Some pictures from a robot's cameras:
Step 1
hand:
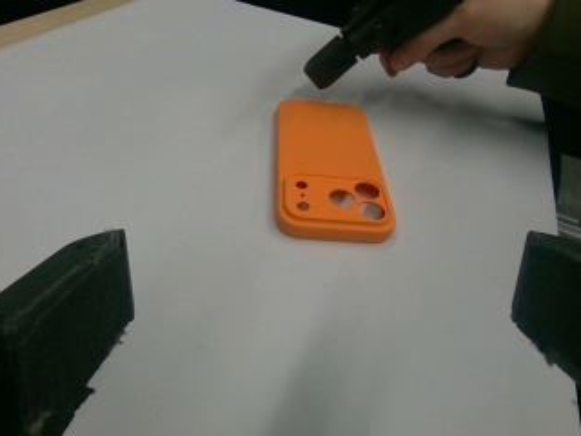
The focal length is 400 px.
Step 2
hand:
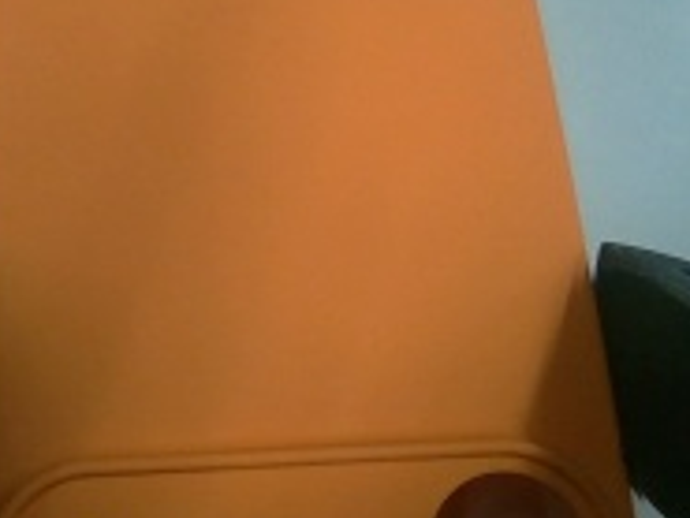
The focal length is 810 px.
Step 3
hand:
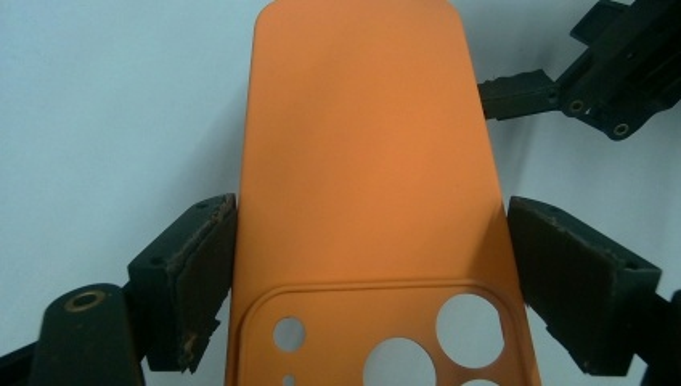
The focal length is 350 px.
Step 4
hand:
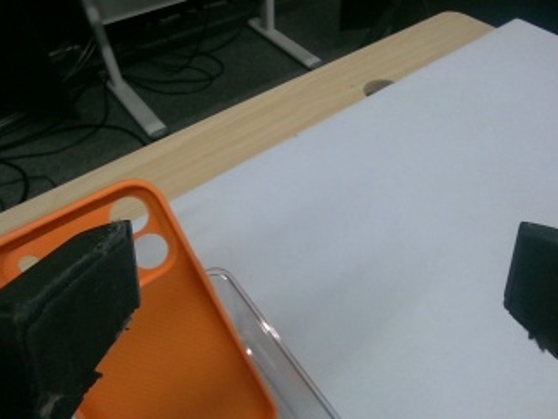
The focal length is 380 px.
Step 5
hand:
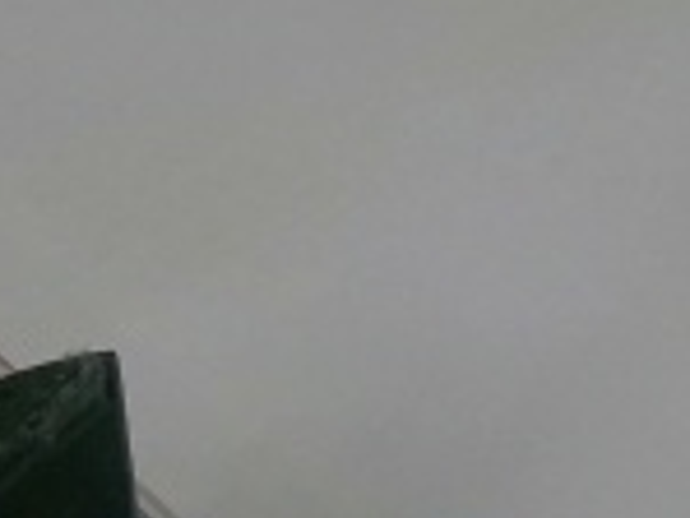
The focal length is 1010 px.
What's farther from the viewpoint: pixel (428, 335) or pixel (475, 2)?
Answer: pixel (475, 2)
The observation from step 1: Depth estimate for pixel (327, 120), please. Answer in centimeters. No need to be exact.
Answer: approximately 32cm
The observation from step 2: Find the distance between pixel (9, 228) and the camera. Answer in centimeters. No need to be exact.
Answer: approximately 8cm
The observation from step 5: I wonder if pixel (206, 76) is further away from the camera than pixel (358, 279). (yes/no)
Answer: yes
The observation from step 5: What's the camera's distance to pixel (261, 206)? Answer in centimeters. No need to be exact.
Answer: approximately 26cm
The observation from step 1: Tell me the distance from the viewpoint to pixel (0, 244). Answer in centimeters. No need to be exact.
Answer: approximately 21cm
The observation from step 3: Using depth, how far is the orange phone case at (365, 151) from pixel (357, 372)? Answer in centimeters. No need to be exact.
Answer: approximately 5cm
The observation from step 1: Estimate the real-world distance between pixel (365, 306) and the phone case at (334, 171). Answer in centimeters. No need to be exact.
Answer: approximately 10cm
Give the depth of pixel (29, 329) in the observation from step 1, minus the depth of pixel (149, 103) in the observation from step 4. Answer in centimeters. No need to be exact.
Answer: -143cm
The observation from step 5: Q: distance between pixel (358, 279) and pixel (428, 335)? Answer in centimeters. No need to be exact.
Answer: approximately 2cm
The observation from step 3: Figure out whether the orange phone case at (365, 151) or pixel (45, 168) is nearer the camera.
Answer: the orange phone case at (365, 151)
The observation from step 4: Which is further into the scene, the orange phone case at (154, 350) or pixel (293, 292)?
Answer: pixel (293, 292)
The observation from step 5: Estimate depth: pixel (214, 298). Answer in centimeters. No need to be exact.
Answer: approximately 24cm
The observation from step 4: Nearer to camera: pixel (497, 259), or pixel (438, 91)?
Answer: pixel (497, 259)
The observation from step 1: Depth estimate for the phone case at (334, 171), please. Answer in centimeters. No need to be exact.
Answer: approximately 27cm
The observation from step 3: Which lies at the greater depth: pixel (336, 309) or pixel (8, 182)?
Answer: pixel (8, 182)
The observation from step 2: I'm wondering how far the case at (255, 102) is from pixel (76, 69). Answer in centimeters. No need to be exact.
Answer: approximately 2cm
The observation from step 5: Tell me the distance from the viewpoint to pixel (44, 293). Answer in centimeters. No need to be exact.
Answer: approximately 24cm
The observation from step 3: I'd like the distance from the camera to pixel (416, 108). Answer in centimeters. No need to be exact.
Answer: approximately 10cm
